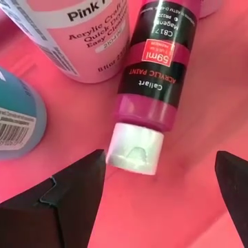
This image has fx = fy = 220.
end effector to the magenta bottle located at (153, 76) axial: 12 millimetres
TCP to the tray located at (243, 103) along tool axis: 40 millimetres
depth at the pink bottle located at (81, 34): 83 millimetres
